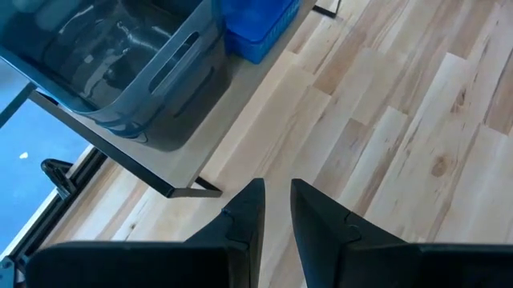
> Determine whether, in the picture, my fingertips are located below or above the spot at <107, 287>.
Above
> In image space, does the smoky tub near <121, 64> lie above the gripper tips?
Yes
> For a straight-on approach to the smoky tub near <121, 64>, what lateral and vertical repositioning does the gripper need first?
Left: 17.7 centimetres and up: 4.2 centimetres
